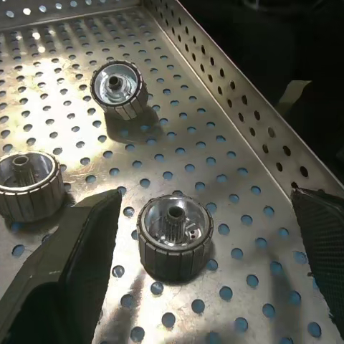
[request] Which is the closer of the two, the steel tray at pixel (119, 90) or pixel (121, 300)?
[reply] Pixel (121, 300)
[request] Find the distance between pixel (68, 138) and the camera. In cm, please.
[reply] Approximately 19.9 cm
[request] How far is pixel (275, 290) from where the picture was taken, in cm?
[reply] Approximately 13.9 cm
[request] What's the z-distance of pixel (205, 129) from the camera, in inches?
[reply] Approximately 8.1 in
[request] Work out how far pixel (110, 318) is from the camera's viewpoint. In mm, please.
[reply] Approximately 132 mm
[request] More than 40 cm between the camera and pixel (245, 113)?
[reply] No
